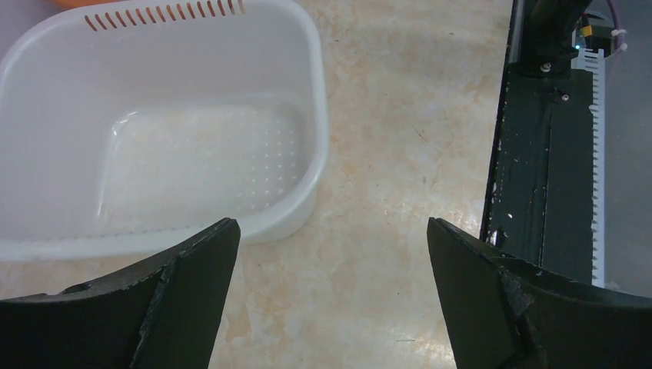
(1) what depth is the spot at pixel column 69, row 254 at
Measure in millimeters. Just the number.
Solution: 264
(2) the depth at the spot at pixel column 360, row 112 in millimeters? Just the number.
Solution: 475
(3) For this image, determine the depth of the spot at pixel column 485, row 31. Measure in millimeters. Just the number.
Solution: 520
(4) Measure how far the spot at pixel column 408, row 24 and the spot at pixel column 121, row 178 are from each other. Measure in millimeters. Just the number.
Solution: 492
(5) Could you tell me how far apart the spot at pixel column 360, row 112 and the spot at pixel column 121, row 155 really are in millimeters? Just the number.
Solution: 347
